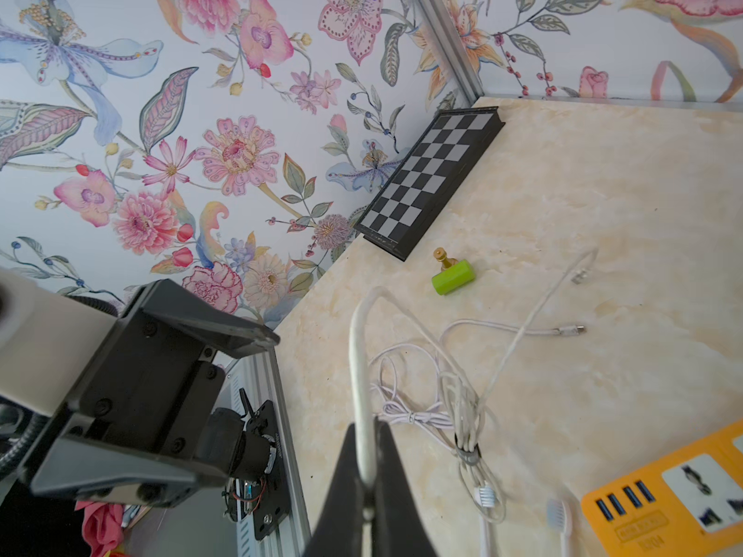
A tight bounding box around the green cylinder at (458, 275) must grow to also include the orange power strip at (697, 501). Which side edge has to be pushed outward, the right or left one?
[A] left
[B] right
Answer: [B] right
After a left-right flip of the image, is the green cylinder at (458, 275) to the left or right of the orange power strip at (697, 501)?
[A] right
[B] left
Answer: [A] right
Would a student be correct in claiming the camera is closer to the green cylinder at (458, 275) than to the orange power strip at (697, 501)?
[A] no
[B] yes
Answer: [A] no
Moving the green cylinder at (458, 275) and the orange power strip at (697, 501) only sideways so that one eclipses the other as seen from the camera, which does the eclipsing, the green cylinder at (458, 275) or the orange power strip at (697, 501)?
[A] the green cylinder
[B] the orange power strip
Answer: [B] the orange power strip
